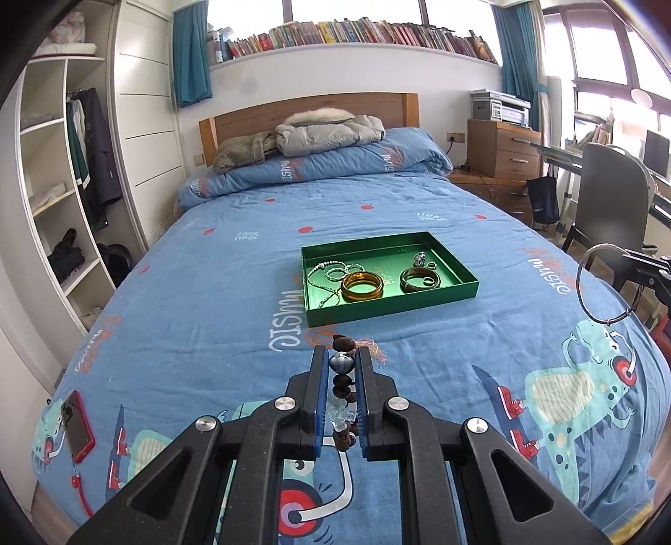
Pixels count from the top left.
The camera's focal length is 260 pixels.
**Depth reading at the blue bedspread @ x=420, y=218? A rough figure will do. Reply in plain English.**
Its depth is about 29in.

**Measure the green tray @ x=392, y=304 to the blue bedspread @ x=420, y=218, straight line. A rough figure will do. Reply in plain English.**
About 18in.

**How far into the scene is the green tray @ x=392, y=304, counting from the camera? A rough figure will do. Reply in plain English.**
I'd estimate 16in.

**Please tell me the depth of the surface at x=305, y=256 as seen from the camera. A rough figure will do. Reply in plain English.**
The depth is 22in.

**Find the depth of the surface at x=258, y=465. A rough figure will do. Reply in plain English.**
Maybe 2in.

